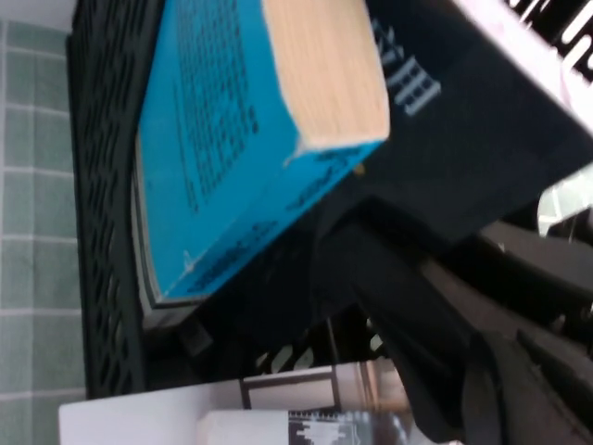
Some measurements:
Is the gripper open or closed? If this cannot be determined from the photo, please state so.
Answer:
It cannot be clearly determined.
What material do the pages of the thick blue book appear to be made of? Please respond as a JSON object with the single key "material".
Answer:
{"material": "paper"}
Which is closer: the thick blue book at (232, 139), the spot at (462, 130)? Return JSON.
Answer:
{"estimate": "spot at (462, 130)"}
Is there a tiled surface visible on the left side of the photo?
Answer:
Yes, there is.
